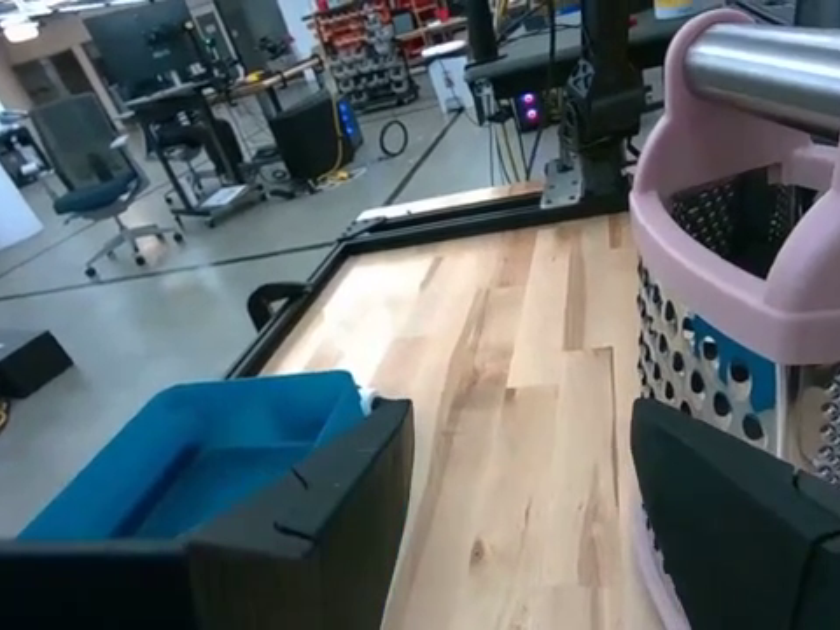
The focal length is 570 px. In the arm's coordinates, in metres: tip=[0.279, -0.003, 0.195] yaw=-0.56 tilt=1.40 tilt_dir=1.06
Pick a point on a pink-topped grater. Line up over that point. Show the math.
Pink-topped grater: pixel (819, 300)
Going straight down, the gripper lands: below the picture
Error right in the picture ≈ 0.070 m
Error up in the picture ≈ 0.030 m
Picture right, in the arm's axes = (cos(yaw), sin(yaw)) = (cos(-0.56), sin(-0.56)) = (0.847, -0.531)
Picture up, in the arm's axes = (-sin(yaw), cos(yaw)) = (0.531, 0.847)
Move = error right × picture right + error up × picture up = 0.070 × (0.847, -0.531) + 0.030 × (0.531, 0.847) = (0.075, -0.012) m
Goal = tip + move = (0.279, -0.003) + (0.075, -0.012) = (0.354, -0.015) m
Length of the move = √(0.075² + (-0.012)²) = 0.076 m
Lined up before the move (within 0.02 m)? 0.076 ≥ 0.02, so no
